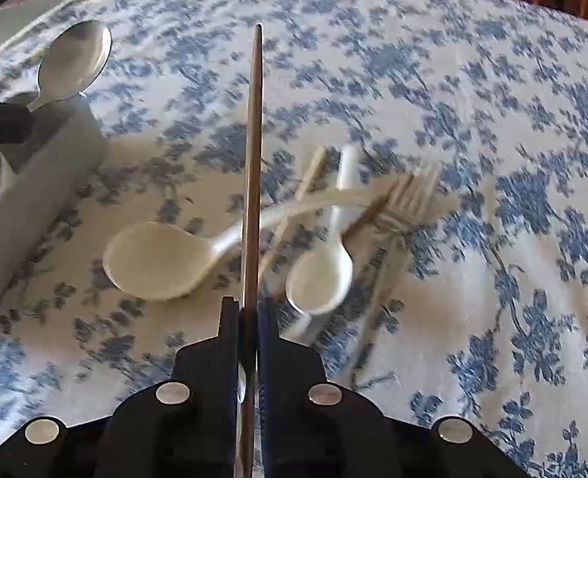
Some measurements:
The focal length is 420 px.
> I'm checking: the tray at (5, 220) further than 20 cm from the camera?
yes
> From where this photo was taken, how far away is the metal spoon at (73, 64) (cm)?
19.5 cm
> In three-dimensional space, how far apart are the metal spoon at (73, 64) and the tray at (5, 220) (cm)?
12.3 cm
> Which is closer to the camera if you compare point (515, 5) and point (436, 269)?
point (436, 269)
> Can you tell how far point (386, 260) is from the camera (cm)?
25.4 cm
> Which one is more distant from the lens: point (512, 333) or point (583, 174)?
point (583, 174)
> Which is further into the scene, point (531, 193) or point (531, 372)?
point (531, 193)
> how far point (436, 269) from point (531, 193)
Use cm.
11.1 cm
